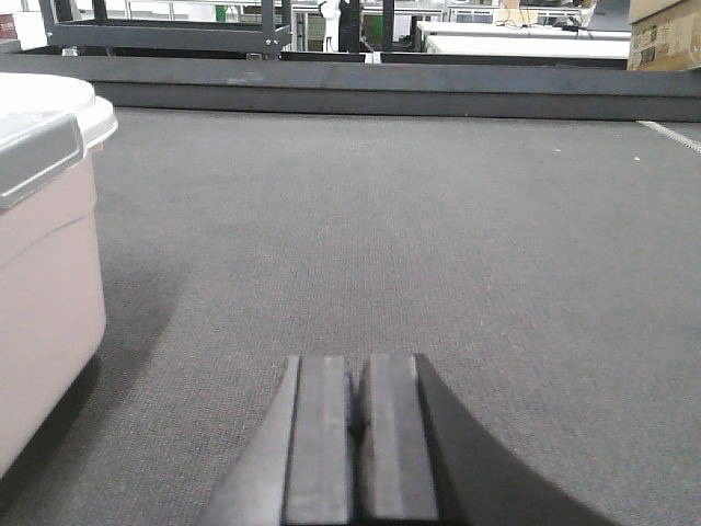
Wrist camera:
Prompt: How far off is point <640, 398> from whoever took this picture? A rough figure will do.
Response: ~0.31 m.

Prompt: which is deeper point <474, 193> or the cardboard box near <666, 32>
Response: The cardboard box near <666, 32>.

Prompt: Point <678, 21> is how far from the camera? A rough figure will do.
Response: ~0.94 m.

Prompt: Next: point <684, 102> or point <644, 284>, which is closer to the camera?
Response: Point <644, 284>.

